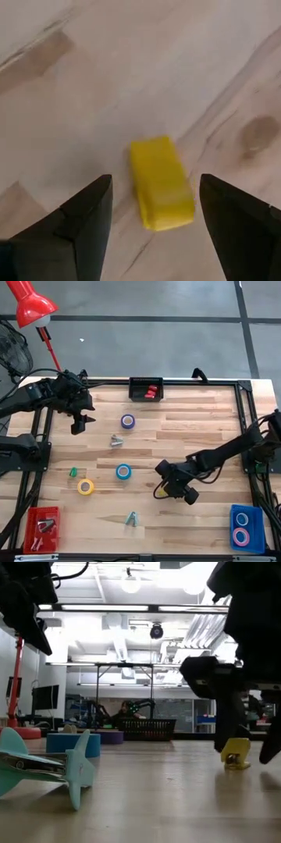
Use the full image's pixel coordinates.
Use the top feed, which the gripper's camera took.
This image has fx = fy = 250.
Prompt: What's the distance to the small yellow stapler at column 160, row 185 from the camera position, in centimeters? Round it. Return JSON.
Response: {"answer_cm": 10}

